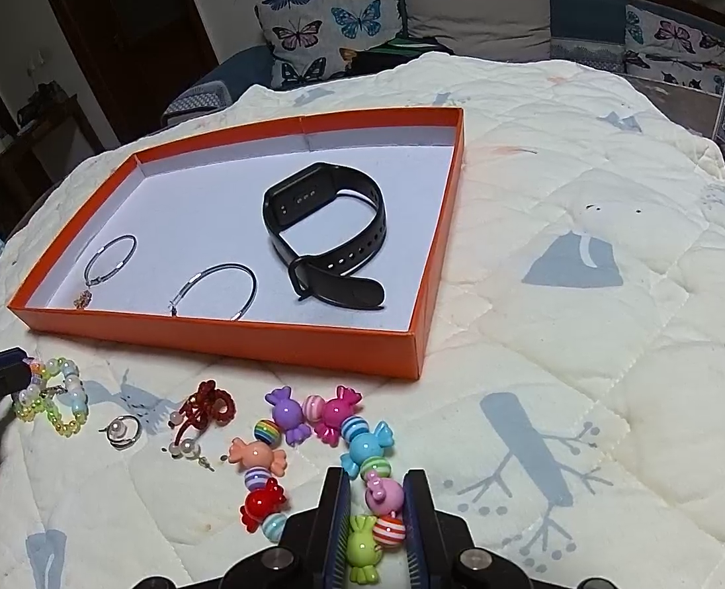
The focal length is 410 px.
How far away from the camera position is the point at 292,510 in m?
0.120

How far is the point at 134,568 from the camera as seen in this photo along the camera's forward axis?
0.111 meters

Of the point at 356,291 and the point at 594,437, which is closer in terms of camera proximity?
the point at 594,437

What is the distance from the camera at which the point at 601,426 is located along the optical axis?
114mm

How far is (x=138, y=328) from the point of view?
17.4 cm

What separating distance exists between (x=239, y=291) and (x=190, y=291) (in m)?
0.034

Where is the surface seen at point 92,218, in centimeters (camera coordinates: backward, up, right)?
(-29.7, 7.8, -23.3)

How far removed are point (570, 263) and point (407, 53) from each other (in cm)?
142.9

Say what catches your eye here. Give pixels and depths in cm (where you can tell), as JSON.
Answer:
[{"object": "quilt", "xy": [669, 346], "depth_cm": 12.6}, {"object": "small silver ring", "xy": [123, 430]}, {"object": "candy-bead bracelet", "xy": [328, 439]}, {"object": "plain silver hoop bangle", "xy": [219, 290]}, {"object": "black watch band", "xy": [328, 233]}]

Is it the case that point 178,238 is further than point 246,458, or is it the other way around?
point 178,238

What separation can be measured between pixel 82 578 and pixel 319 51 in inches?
71.23

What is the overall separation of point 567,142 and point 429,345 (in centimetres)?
19.1

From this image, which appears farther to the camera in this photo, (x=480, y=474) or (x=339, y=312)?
(x=339, y=312)

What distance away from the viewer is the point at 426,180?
237 mm

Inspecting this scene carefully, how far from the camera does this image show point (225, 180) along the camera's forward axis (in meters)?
0.294

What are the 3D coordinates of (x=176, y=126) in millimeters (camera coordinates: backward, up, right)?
(-474, 236, -245)

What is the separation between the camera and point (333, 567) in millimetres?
70

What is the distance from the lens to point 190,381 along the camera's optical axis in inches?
6.73
